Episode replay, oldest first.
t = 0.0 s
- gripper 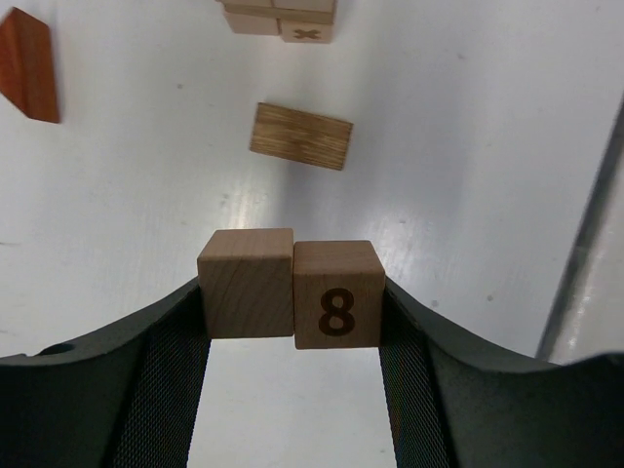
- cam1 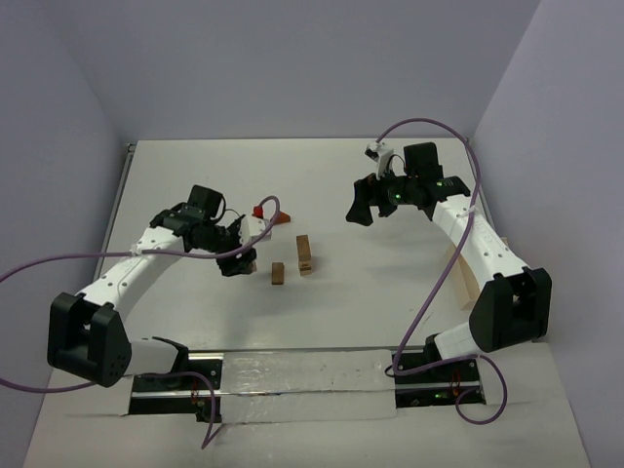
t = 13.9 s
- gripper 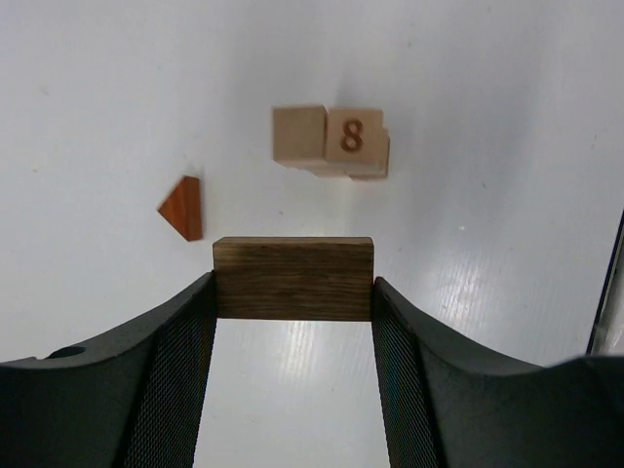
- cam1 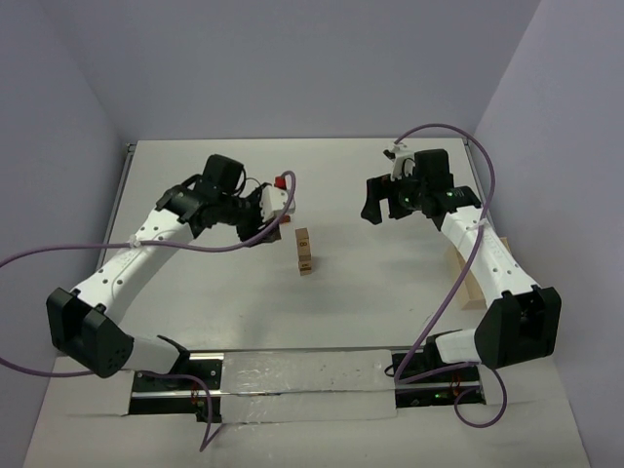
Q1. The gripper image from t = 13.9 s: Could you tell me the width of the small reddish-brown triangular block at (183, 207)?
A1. 0.038 m wide.

